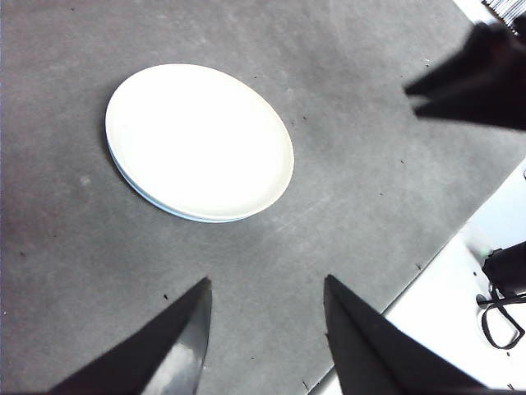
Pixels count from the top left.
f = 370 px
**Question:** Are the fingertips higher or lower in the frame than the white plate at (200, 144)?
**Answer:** The fingertips are lower in the frame.

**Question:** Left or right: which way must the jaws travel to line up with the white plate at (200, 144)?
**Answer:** For the white plate, it's left.

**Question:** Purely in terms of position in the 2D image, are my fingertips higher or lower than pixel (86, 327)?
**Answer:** In the 2D image, the fingertips appear higher than pixel (86, 327).

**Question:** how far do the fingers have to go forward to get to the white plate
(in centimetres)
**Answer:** About 31.4 cm along the axis.

